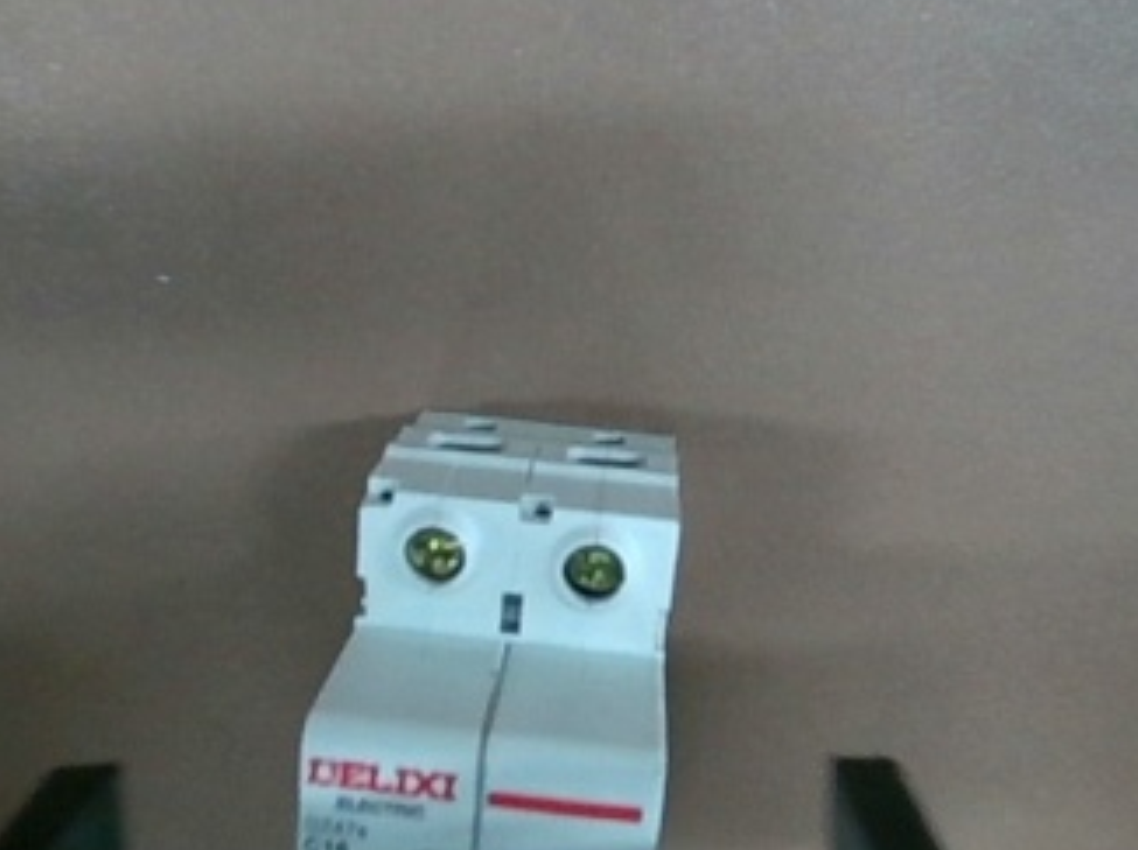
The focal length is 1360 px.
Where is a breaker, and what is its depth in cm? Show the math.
Location: (481, 753)
Edges: (301, 772), (664, 793)
Span in pixels = sqrt((664 - 301)^2 + (793 - 772)^2) = 364 px
True span: about 3.7 cm
Distance from the camera = focal length * true span / span in pixels = 1360 * 3.7 / 364 = 13.8 cm
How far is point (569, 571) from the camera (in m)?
0.154
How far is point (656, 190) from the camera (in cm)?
18.5
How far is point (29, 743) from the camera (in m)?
0.207
